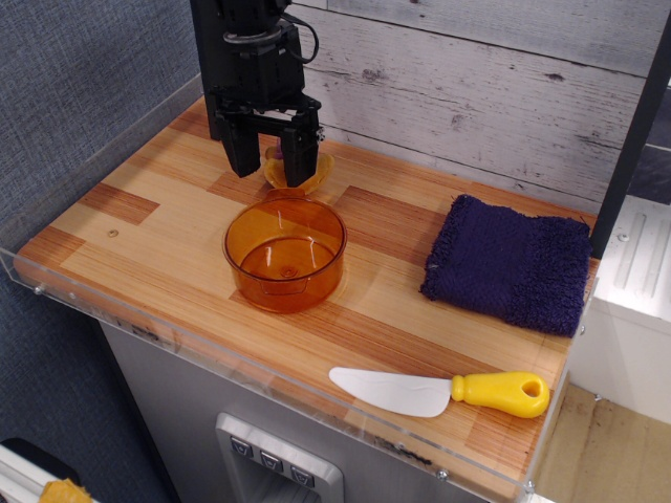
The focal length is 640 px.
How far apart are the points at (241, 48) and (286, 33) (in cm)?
3.5
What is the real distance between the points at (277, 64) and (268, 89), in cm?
1.9
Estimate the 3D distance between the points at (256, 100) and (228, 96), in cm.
3.1
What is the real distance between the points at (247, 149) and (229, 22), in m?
0.105
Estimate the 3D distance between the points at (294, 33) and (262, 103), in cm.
5.6
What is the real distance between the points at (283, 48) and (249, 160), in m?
0.097
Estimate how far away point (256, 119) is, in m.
0.478
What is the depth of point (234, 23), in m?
0.432
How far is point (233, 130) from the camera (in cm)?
48.8
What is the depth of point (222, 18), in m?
0.443
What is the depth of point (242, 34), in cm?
43.5
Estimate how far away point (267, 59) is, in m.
0.442
